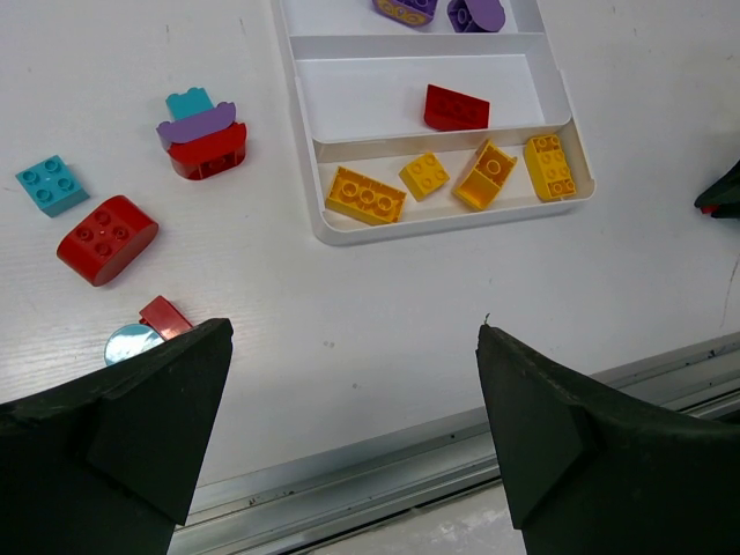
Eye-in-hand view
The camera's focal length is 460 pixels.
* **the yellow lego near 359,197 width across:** 37 mm
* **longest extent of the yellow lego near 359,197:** 63 mm
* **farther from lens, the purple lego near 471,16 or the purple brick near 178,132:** the purple lego
